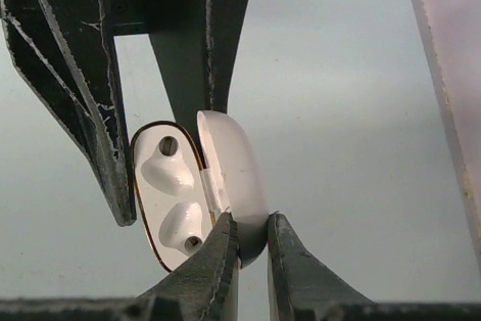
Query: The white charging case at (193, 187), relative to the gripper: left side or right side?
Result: left
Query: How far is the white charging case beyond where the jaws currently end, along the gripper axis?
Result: 0.008 m
